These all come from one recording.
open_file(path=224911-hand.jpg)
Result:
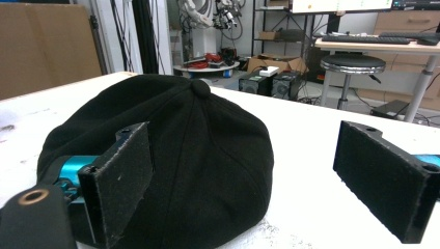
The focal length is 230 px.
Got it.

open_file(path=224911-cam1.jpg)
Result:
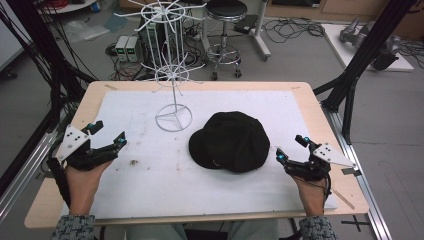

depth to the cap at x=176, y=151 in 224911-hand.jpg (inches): 7.4
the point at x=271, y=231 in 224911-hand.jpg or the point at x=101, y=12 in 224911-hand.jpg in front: point at x=271, y=231 in 224911-hand.jpg
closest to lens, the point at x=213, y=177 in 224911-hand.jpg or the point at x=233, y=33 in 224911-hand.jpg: point at x=213, y=177 in 224911-hand.jpg
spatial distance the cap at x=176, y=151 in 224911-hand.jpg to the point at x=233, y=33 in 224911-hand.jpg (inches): 144.6
